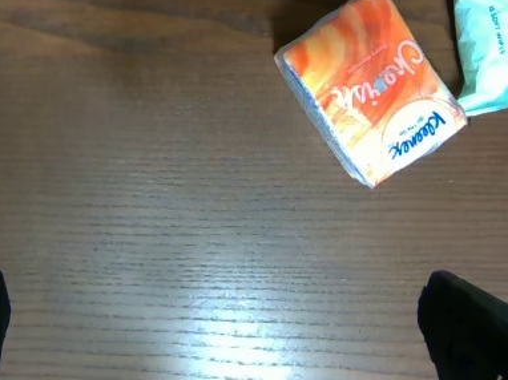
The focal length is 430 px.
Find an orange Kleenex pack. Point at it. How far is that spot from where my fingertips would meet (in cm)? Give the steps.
Where the fingertips would meet: at (209, 294), depth ~ 9.5 cm
Orange Kleenex pack: at (386, 113), depth ~ 18.2 cm
Ahead = object depth - fingertip depth = 18.2 - 9.5 = 8.7 cm
Right of the fingertips ~ 7.3 cm
Down from the fingertips ~ -4.6 cm
Straight-line distance = sqrt(ahead**2 + right**2 + down**2) = sqrt(8.7**2 + 7.3**2 + (-4.6)**2) = 12.3 cm
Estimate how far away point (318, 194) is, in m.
0.218
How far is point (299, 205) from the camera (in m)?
0.219
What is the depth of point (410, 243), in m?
0.223
